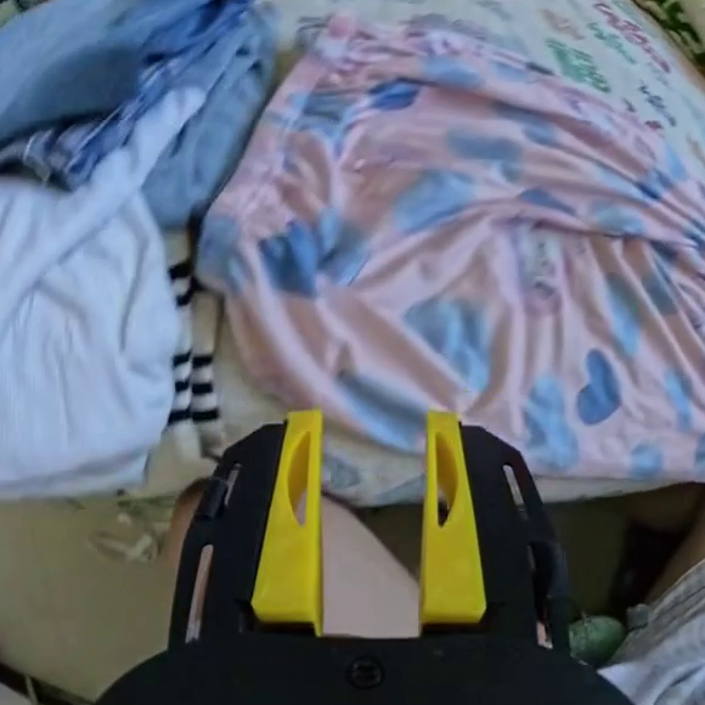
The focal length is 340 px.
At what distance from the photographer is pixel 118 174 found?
0.123 m

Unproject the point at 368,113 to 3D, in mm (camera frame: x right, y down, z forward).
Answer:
(9, -167, 208)

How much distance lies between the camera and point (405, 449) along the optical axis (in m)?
0.183

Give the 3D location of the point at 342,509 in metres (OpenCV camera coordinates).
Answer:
(-0.008, 0.100, 0.202)

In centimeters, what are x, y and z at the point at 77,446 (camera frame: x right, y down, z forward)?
(-10.7, 3.1, 10.3)

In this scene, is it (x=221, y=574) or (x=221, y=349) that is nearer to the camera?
(x=221, y=574)

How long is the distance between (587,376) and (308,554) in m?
0.222

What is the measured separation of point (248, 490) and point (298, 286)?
0.110 metres

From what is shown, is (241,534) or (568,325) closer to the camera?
(241,534)

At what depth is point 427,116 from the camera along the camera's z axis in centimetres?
21.1

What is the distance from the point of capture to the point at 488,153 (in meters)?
0.207

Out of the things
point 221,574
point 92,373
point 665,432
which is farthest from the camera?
point 665,432

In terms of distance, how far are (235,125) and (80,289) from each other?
0.131m

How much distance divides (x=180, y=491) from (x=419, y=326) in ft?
0.518

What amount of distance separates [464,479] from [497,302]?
14.7 centimetres

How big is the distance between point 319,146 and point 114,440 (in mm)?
190

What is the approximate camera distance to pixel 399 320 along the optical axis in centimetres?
18.8

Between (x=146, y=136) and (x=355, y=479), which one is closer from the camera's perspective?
(x=146, y=136)

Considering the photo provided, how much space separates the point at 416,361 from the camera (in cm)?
18.5

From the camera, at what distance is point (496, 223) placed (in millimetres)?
203

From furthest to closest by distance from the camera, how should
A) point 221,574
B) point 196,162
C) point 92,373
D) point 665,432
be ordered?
point 665,432
point 196,162
point 92,373
point 221,574

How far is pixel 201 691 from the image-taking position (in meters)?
0.034

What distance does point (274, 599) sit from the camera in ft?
0.184
